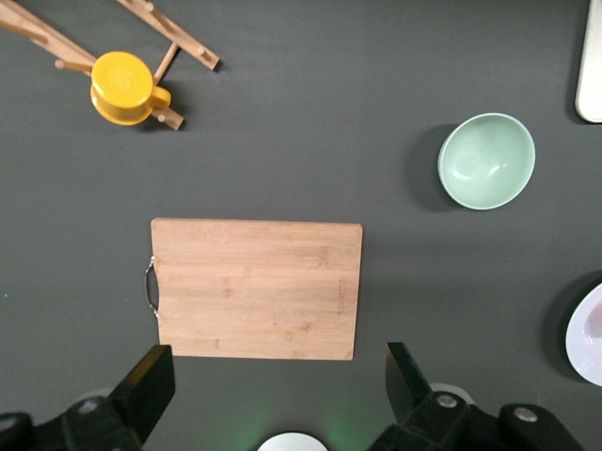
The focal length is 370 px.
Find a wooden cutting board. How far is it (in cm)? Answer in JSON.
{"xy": [251, 288], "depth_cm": 59.7}
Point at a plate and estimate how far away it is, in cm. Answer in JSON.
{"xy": [584, 331], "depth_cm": 61.9}
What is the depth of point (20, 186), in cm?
56.5
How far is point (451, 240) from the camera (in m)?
0.592
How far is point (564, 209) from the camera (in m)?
0.582
